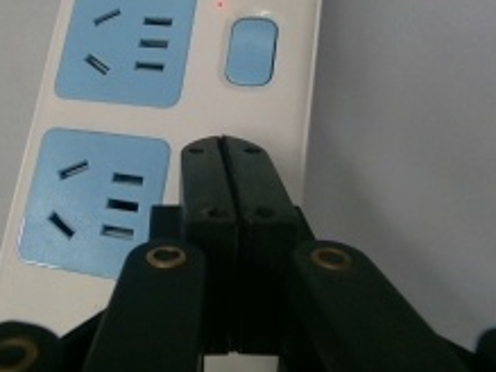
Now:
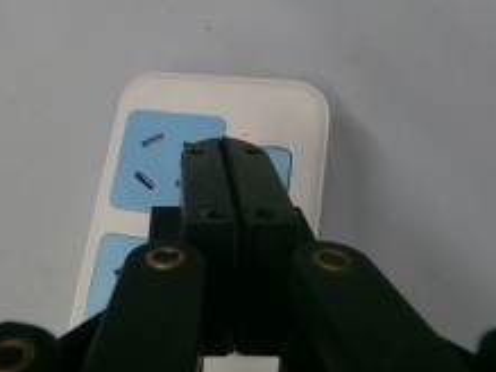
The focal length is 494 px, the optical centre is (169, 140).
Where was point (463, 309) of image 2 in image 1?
[483, 64]
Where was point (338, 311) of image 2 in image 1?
on the gripper
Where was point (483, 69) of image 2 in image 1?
out of view
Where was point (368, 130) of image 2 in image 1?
out of view
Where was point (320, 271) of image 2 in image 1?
on the gripper
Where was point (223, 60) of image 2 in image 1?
out of view
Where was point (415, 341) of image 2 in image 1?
on the gripper
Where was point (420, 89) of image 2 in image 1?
out of view
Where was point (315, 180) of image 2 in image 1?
out of view
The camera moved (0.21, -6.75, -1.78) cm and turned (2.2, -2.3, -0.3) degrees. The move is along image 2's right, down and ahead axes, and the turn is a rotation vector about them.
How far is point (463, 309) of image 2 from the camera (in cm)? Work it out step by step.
In image 1: (483, 64)
Lens distortion: small
With the camera's turn undone = (483, 64) rotated by (-2.2, 2.3, 0.3) degrees = (510, 83)
Disparity in y = 83 − 309 = -226 px
Pixels from centre = 83 − 140 = -57 px
Depth = (focal length × move down − pixels from centre × move ahead) / disparity = (494 × (-6.75) − (-57) × (-1.78)) / (-226) = (-3334.5 − 101.46) / (-226) = -3435.96 / (-226) = 15.2 cm
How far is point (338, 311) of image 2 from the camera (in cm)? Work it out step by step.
In image 1: it moves with the camera, so can't triangulate
Estimated depth ≈ 6.0 cm
